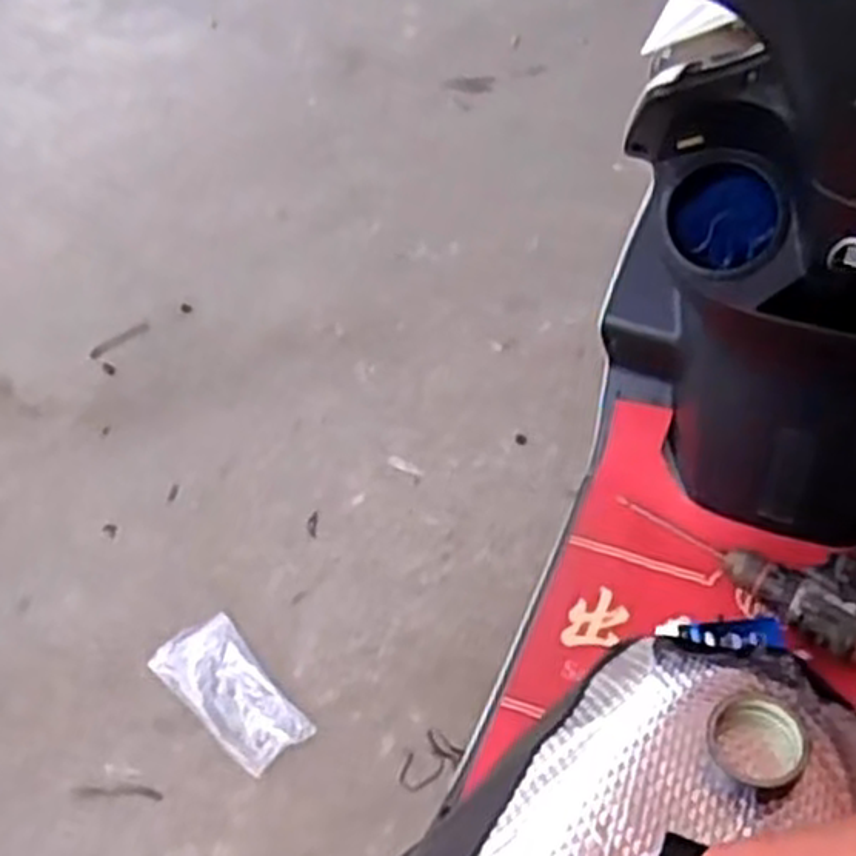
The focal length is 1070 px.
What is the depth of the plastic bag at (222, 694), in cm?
138.5
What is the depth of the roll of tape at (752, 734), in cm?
52.7
